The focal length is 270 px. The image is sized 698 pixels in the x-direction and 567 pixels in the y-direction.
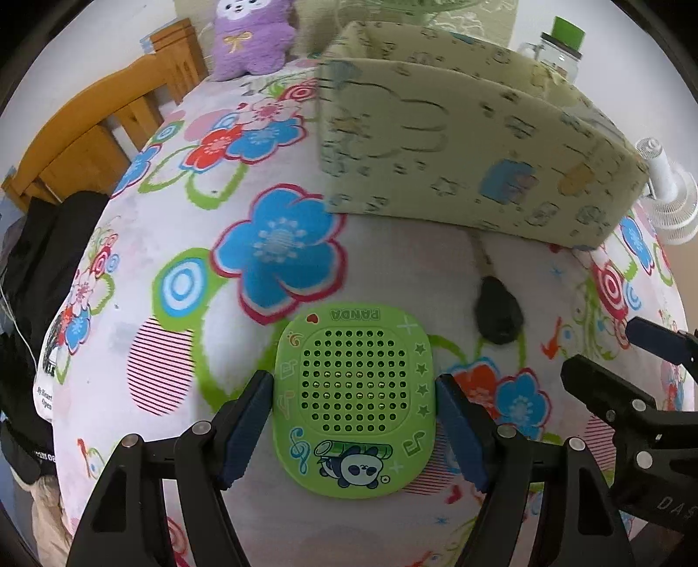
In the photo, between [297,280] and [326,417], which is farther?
[297,280]

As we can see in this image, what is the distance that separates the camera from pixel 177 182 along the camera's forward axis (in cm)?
17.9

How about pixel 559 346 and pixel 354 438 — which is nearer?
pixel 354 438

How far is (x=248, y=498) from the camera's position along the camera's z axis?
0.101 metres

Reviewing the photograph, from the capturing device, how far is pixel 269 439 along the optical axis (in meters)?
0.113

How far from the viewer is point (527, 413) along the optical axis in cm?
11.5

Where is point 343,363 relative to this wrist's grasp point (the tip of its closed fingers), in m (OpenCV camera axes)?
(-0.004, -0.009, -0.014)

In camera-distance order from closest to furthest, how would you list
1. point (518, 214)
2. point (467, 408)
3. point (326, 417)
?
point (467, 408), point (326, 417), point (518, 214)

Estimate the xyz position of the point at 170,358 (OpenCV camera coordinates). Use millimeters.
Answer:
(-104, 31, 126)

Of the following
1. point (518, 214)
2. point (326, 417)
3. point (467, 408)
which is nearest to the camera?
point (467, 408)

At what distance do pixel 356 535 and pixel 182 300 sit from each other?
162 millimetres

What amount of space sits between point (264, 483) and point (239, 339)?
0.076 meters

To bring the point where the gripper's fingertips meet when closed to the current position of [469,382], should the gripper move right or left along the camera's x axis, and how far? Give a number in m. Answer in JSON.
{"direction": "right", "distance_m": 0.060}

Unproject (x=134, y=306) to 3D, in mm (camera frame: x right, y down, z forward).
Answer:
(-147, 1, 137)

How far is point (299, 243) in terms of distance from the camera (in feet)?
0.498

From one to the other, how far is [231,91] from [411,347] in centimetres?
38.6

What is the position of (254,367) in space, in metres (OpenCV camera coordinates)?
(-0.049, 0.032, 0.126)

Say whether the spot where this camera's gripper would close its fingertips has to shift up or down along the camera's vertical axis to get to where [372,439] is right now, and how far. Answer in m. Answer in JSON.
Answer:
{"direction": "down", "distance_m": 0.022}

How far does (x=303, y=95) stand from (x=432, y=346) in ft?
0.953

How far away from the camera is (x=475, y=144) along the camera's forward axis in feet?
0.308

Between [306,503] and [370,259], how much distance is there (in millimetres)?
133

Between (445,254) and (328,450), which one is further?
(445,254)

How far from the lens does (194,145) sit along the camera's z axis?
20.1 centimetres

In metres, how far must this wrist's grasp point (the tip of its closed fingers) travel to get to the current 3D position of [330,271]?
0.056

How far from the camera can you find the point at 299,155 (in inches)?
7.19

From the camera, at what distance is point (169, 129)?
8.79 inches

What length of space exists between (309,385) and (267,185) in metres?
0.140
